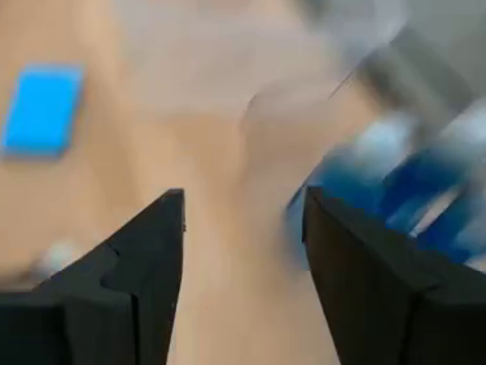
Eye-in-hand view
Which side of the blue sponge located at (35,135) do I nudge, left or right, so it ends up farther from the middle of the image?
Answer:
right
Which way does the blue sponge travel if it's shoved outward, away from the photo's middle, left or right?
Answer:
left
